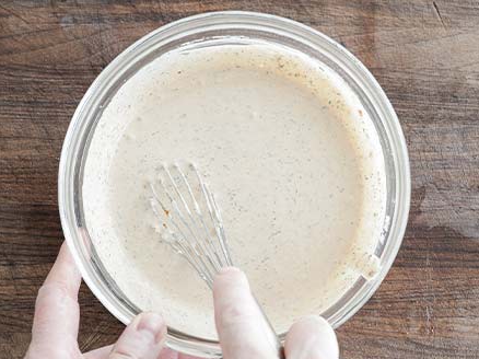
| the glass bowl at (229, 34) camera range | 65 cm |
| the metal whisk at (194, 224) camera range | 64 cm |
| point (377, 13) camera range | 66 cm |
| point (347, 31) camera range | 66 cm |
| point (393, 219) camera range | 64 cm |
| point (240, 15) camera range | 64 cm |
